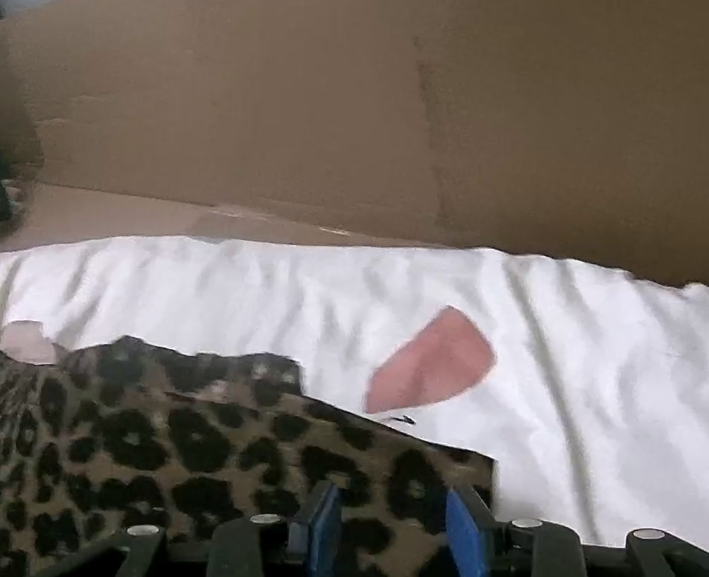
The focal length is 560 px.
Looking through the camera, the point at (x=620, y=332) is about twenty-seven centimetres away.
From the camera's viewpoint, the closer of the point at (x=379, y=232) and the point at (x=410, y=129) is the point at (x=410, y=129).
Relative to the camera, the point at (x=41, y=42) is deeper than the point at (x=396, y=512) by twenty-nine centimetres.
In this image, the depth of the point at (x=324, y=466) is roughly twenty-one centimetres.
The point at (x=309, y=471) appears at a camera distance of twenty-one centimetres.
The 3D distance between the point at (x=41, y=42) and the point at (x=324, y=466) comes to fifty-three centimetres.
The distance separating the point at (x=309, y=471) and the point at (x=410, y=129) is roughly twenty-two centimetres.
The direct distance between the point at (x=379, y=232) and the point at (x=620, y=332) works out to nineteen centimetres.
